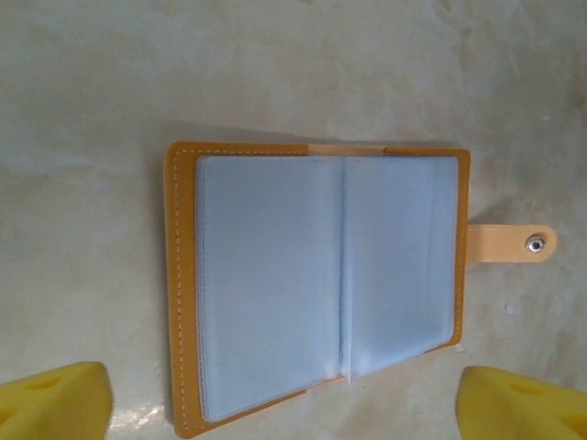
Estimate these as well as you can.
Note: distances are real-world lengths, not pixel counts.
Input: How far is the spot at pixel [551, 318] located from the spot at pixel [330, 246]? Reply in plain English.
Output: Going straight from the spot at pixel [551, 318] to the spot at pixel [330, 246] covers 22.1 centimeters.
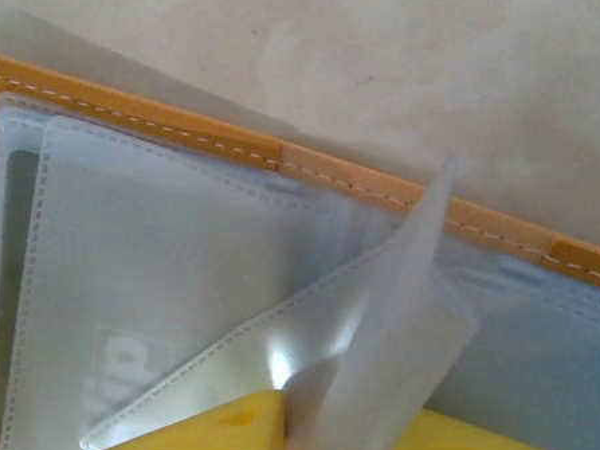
Input: How far is the spot at pixel [168, 302] located from the spot at pixel [287, 344]? Reply in plain English.
Output: Going straight from the spot at pixel [168, 302] to the spot at pixel [287, 344] covers 2.1 centimeters.
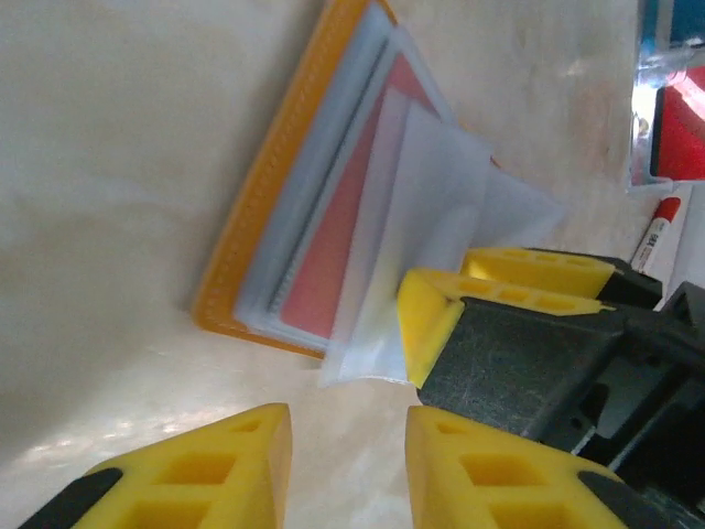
Input: How far is the spot at pixel [665, 196] located from the spot at pixel [361, 378]? Reply in plain English.
Output: Going straight from the spot at pixel [665, 196] to the spot at pixel [361, 378] covers 47.7 centimeters.
